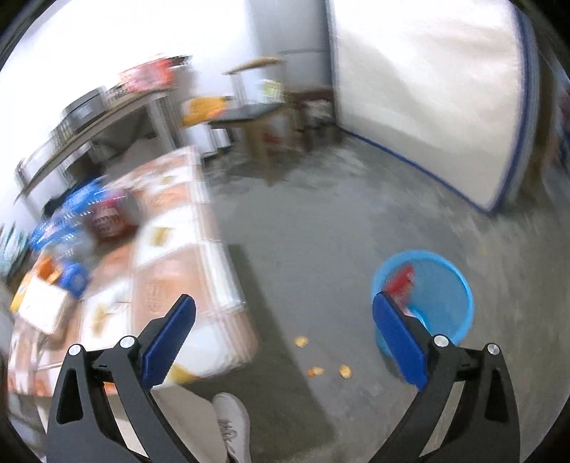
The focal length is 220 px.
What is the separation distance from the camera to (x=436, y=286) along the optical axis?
46.8 cm

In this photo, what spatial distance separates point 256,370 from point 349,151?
141.3 centimetres

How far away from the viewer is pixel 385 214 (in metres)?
0.91

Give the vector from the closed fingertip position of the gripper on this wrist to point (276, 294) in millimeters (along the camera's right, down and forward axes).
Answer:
(-19, 163, 601)

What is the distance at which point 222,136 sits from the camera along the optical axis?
1.69 m

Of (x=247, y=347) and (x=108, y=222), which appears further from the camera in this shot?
(x=108, y=222)

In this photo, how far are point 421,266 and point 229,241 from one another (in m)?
0.78

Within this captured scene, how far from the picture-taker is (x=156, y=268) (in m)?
0.22

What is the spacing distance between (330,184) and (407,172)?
49.7 cm

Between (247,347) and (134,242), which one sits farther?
(134,242)

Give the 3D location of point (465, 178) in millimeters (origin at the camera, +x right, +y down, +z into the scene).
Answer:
(969, -298, 828)

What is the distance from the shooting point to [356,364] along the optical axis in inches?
19.80

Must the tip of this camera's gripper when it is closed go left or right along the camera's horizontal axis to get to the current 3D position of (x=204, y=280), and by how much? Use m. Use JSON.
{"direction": "left", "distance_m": 0.076}

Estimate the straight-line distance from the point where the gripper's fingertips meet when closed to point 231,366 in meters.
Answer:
0.08

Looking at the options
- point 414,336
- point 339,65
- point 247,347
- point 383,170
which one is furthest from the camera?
point 339,65

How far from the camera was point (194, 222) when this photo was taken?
0.28 metres

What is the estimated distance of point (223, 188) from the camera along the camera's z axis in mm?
1328

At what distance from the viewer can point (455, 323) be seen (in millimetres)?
371

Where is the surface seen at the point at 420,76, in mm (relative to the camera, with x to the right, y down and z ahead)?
(767, -876, 785)

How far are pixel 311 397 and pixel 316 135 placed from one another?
5.704ft

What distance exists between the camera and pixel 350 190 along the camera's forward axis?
107.9 cm

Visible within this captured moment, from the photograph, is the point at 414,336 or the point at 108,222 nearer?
the point at 414,336

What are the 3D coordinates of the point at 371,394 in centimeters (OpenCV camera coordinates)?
(23.4, 42.0, 43.0)

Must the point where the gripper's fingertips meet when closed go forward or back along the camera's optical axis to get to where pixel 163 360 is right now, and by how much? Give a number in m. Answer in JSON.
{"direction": "back", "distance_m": 0.064}

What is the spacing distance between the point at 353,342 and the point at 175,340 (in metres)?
0.60

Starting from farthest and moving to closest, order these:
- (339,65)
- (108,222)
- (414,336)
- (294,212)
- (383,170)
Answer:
(339,65) > (383,170) > (294,212) > (108,222) > (414,336)

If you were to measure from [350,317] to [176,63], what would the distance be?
7.484 ft
